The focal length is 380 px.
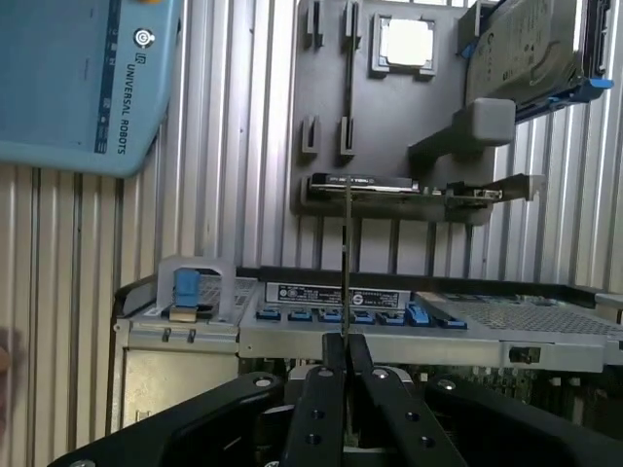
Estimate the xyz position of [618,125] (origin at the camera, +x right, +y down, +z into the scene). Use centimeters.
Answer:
(33.3, -12.1, 40.9)

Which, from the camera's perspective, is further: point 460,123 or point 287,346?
point 460,123

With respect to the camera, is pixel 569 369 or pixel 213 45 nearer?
pixel 569 369

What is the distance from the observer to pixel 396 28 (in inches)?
14.40

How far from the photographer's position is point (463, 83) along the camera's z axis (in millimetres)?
387

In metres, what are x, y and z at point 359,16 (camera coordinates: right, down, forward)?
(0.046, -0.206, 0.353)

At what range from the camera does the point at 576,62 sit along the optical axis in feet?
0.802

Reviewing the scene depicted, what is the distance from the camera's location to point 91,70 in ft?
1.111

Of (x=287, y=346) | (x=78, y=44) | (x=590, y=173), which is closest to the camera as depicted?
(x=287, y=346)

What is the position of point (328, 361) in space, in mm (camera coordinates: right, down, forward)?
(6, 39, 122)

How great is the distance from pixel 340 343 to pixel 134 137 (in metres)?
0.291

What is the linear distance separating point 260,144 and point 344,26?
0.142 m

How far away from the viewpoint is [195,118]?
37.9 centimetres

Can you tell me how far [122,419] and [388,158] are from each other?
0.312 meters

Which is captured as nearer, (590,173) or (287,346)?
(287,346)

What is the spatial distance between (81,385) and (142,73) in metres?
0.310

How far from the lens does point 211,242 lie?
385mm

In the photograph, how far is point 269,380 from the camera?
106 millimetres

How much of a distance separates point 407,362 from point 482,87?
26.7cm

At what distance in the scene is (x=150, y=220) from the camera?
1.245 feet

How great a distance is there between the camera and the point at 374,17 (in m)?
0.372

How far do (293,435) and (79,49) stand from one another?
0.390 meters

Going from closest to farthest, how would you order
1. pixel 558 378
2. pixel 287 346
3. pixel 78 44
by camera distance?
pixel 287 346 → pixel 78 44 → pixel 558 378
